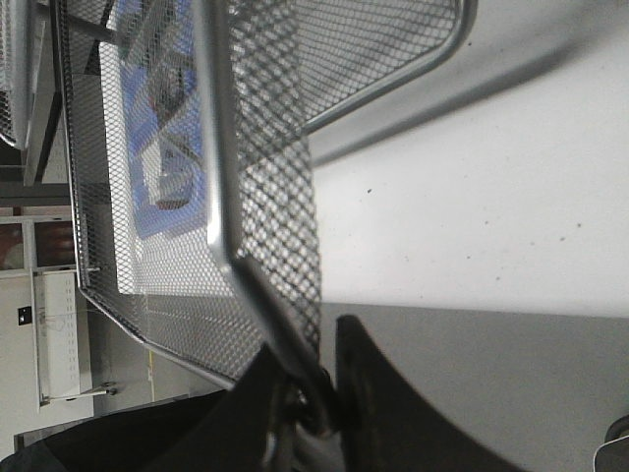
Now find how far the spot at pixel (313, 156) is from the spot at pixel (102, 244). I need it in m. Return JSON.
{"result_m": 0.148}
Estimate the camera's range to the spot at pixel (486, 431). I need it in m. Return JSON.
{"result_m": 0.212}
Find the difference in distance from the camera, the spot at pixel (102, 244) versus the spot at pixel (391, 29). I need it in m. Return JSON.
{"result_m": 0.079}
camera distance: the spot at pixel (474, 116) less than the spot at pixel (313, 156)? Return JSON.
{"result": true}
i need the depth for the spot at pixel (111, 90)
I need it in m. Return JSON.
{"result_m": 0.315}
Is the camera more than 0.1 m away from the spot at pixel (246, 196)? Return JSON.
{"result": false}
